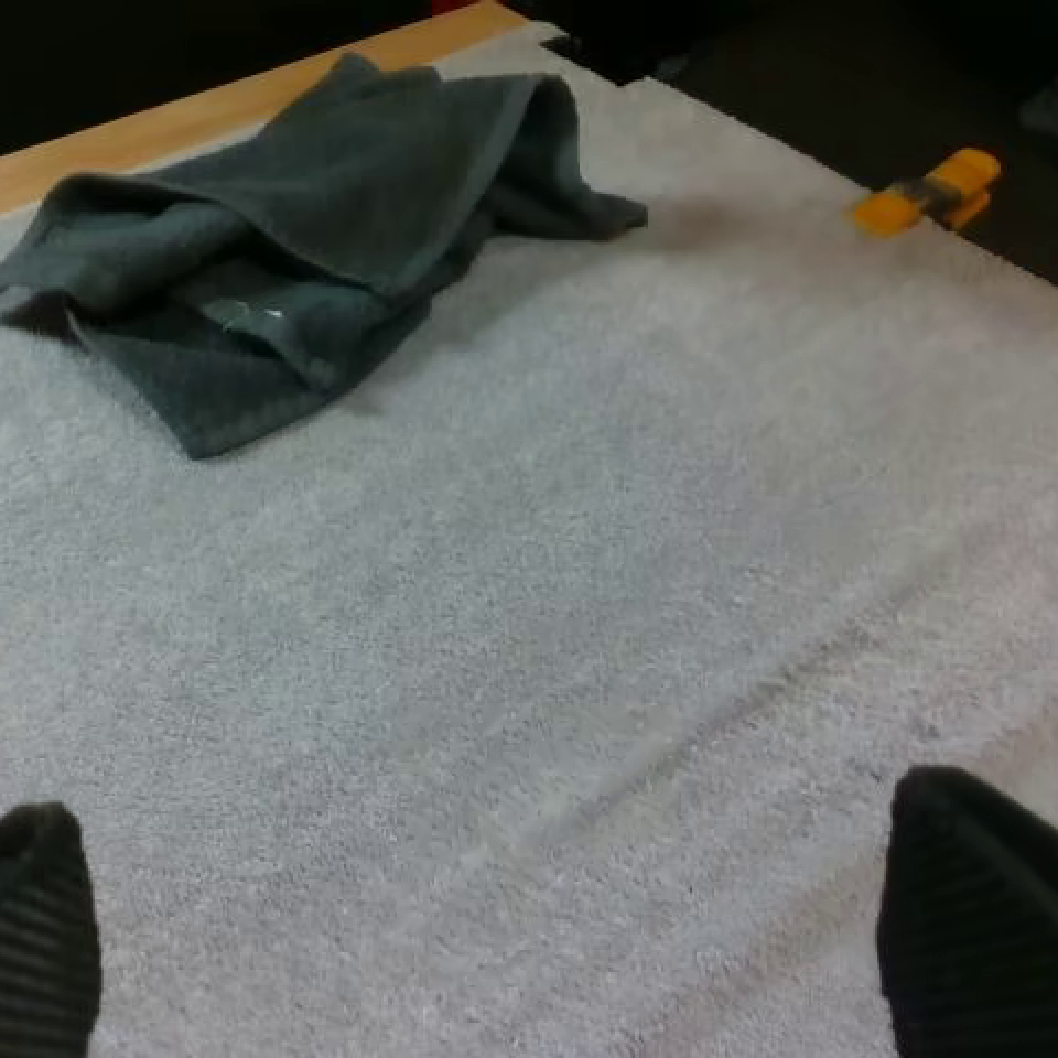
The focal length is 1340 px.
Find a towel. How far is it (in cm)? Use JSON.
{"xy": [247, 276], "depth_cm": 60.0}
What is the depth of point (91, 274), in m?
0.57
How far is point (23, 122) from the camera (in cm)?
78.6
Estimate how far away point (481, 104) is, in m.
0.64
